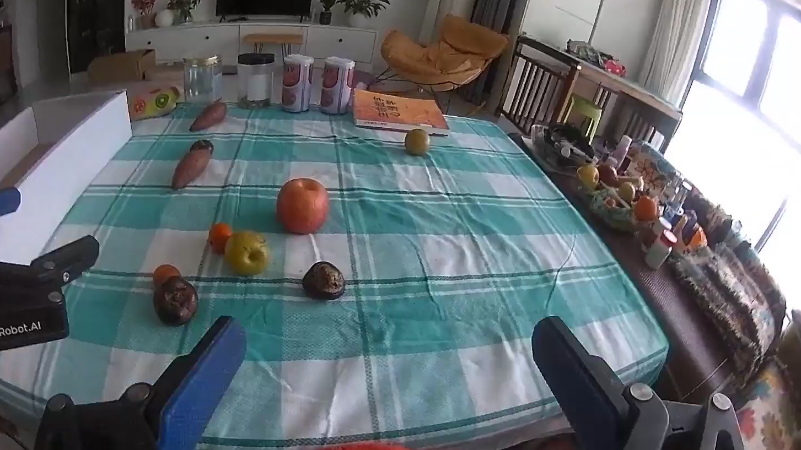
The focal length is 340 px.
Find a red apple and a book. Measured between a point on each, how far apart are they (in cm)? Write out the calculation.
Red apple: pixel (304, 203), depth ≈ 38.9 cm
Book: pixel (383, 111), depth ≈ 71.5 cm
Gap in the image plane ≈ 23.6 cm
Depth gap = 71.5 - 38.9 = 32.6 cm
Straight-line distance = √(gap in the image plane² + depth gap²) = √(23.6² + 32.6²) = 40.2 cm
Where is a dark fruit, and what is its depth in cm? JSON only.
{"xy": [175, 298], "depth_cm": 27.4}
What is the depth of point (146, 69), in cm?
216.8
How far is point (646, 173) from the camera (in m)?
1.062
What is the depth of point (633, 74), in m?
2.467
